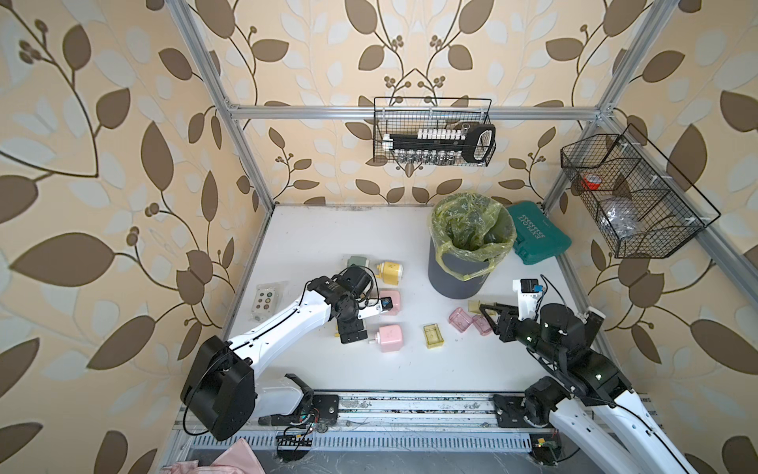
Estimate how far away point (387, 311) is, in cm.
76.3
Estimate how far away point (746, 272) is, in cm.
54.4
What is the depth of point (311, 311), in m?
0.536
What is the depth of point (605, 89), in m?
0.887
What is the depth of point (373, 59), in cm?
82.3
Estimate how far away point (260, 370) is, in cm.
44.3
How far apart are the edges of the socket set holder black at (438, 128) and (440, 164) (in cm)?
11.3
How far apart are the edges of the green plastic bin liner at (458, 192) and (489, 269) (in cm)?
24.0
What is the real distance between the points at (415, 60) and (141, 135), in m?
0.709
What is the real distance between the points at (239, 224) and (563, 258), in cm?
122.1
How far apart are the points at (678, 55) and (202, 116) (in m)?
1.245
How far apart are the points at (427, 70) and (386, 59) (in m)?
0.123
